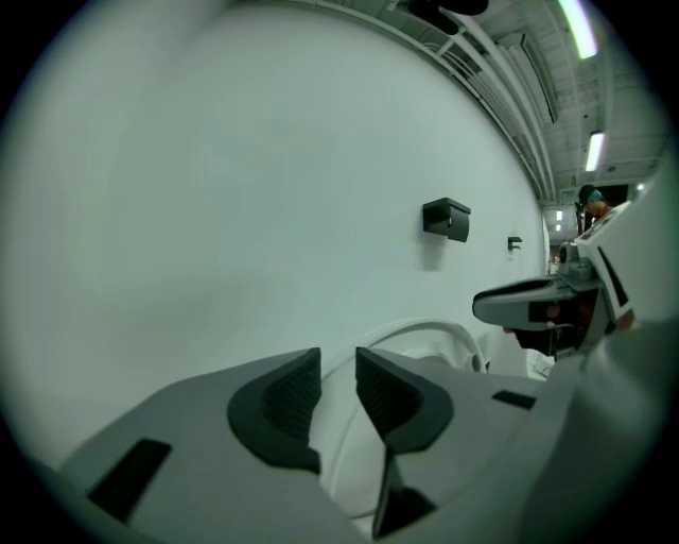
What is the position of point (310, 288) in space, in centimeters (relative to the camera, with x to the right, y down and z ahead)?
(-7.4, 4.9, 41.1)

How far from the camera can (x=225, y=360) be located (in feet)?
1.105

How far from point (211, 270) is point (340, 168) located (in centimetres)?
44.1

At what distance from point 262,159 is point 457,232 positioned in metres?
0.645

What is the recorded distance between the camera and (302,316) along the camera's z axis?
40.8 centimetres

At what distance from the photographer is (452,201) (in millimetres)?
443

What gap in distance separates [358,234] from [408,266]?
218mm

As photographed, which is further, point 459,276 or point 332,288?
point 459,276

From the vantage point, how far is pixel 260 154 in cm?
34.4

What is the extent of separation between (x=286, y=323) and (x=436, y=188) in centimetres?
74.1

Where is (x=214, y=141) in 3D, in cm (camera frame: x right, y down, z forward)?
(-33.6, -34.9, 29.6)

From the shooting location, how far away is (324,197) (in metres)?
0.410

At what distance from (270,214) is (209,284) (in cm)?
22.9

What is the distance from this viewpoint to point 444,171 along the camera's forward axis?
57.9cm

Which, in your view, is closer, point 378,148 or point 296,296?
point 296,296

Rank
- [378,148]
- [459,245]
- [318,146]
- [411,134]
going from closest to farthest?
[318,146], [378,148], [411,134], [459,245]

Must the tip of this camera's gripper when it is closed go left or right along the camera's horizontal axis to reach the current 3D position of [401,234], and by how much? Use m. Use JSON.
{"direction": "right", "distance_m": 0.201}

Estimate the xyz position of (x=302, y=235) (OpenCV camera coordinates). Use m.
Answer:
(-0.092, -0.089, 0.399)

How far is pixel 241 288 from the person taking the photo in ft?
1.160

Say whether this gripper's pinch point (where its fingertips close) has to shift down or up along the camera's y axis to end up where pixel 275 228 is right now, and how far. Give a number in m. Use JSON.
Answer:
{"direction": "up", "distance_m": 0.155}

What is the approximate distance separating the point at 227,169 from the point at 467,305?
3.595 feet

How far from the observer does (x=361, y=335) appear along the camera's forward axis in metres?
0.469

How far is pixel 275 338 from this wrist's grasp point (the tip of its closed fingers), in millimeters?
348

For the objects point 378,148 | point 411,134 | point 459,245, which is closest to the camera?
point 378,148

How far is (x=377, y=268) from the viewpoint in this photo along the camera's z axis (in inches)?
18.73

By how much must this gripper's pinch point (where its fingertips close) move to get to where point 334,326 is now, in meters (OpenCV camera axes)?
(-0.019, 0.109, 0.329)

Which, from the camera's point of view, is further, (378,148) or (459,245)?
(459,245)
